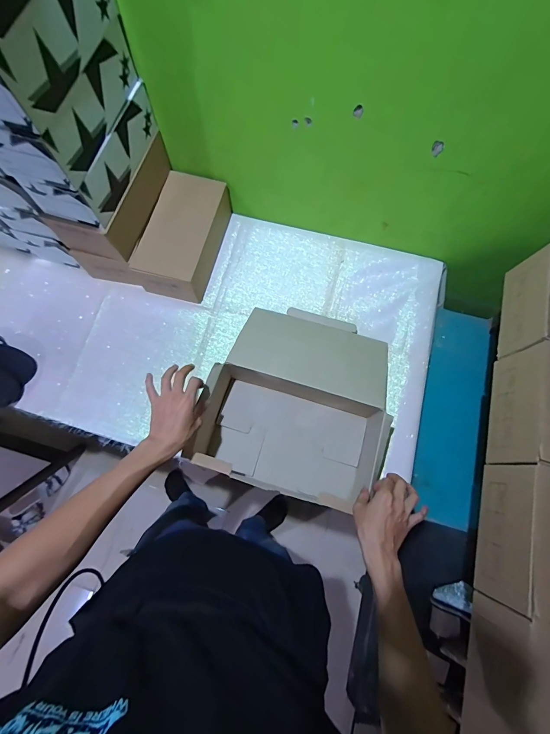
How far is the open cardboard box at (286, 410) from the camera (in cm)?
68.3
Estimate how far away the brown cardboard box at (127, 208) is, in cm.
70.3
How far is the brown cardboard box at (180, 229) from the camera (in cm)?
77.3
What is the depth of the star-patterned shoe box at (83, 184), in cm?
61.1
